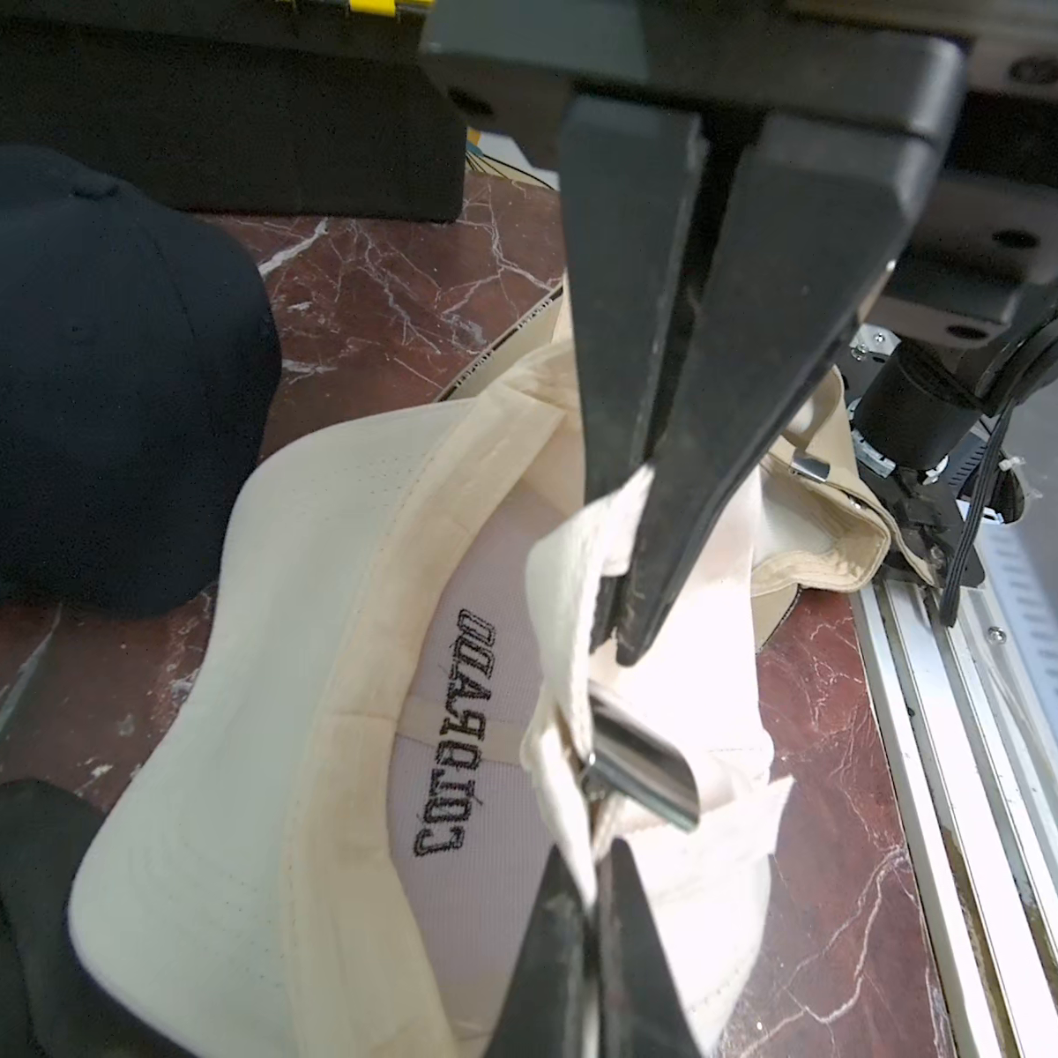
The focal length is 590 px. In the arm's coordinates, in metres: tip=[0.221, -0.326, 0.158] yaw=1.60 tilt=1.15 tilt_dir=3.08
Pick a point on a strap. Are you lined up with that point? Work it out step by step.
Strap: at (569, 586)
Spot straight below the gripper: (589, 862)
Gap right in the picture: about -0.009 m
Gap up in the picture: about 0.026 m
Picture right, in the arm's axes = (cos(yaw), sin(yaw)) = (cos(1.60), sin(1.60)) = (-0.029, 1.000)
Picture up, in the arm's axes = (-sin(yaw), cos(yaw)) = (-1.000, -0.029)
Move = gap right * picture right + gap up * picture up = -0.009 * (-0.029, 1.000) + 0.026 * (-1.000, -0.029) = (-0.026, -0.010) m
Goal = tip + move = (0.221, -0.326) + (-0.026, -0.010) = (0.195, -0.336) m
Distance to move = sqrt((-0.026)^2 + (-0.010)^2) = 0.028 m
Lined up (within 0.02 m)? 0.028 >= 0.02, so no
